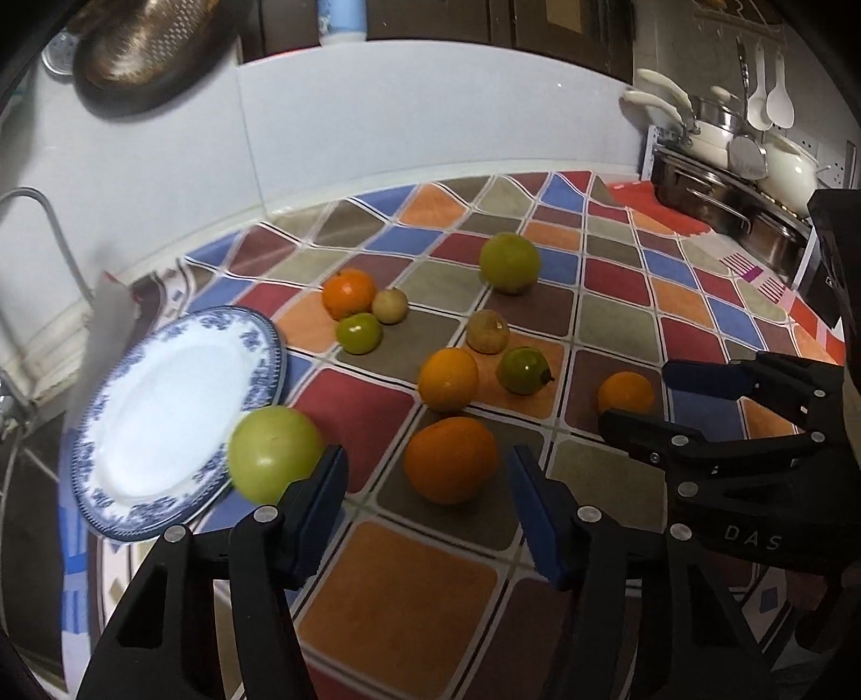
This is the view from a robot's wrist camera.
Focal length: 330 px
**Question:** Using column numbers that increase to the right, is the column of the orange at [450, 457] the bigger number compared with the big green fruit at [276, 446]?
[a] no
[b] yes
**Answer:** [b]

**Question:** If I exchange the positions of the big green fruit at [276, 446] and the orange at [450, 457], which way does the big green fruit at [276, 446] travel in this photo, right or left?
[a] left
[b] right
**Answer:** [b]

